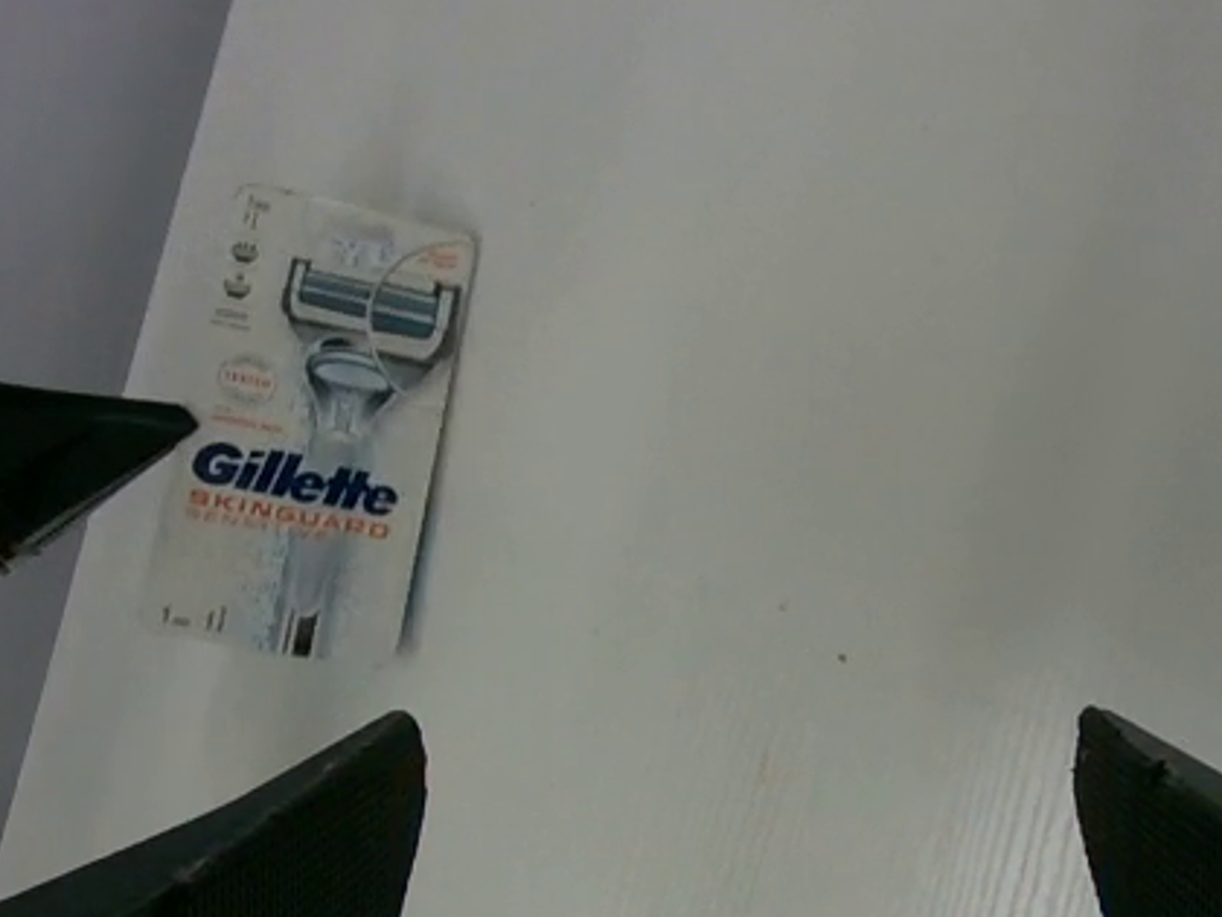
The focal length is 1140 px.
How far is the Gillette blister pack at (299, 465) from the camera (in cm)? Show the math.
Physical span: about 19.8 cm
Endpoints: (261, 651), (352, 209)
Apparent span = sqrt((352 - 261)^2 + (651 - 209)^2) = 451 px
Distance from the camera = focal length * physical span / apparent span = 1140 * 19.8 / 451 = 50.0 cm
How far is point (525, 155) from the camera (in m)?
0.507
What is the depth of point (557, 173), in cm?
49.2
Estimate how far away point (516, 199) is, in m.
0.505
